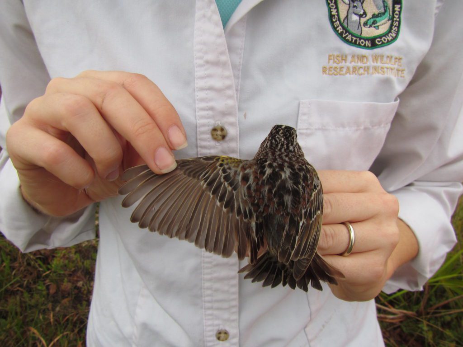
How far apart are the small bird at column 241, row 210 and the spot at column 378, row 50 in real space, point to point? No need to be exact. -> Approx. 5 inches.
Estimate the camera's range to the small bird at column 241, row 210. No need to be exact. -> Approx. 11 inches.
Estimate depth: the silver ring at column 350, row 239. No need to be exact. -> Approx. 11 inches.
